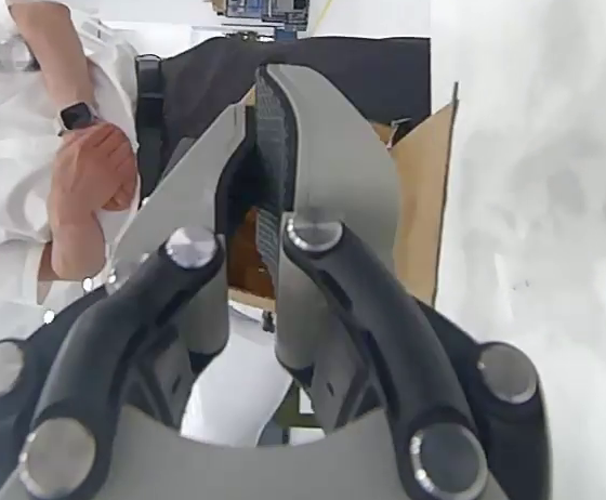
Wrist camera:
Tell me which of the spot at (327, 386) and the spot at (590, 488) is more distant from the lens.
The spot at (590, 488).
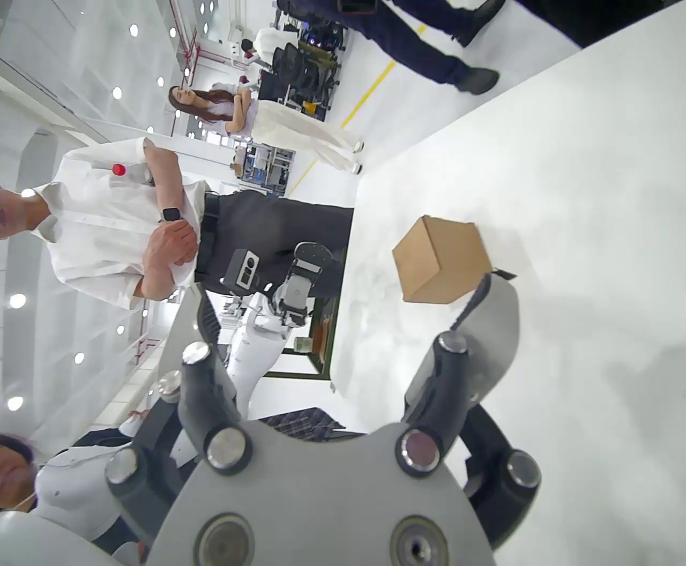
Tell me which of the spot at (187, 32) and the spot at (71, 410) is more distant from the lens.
The spot at (187, 32).
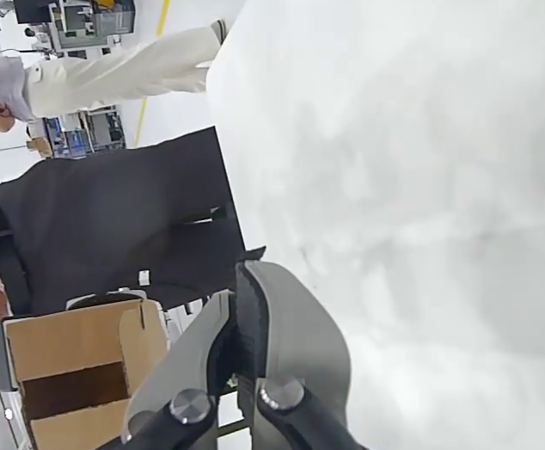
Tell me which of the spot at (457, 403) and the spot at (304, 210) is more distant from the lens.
The spot at (304, 210).
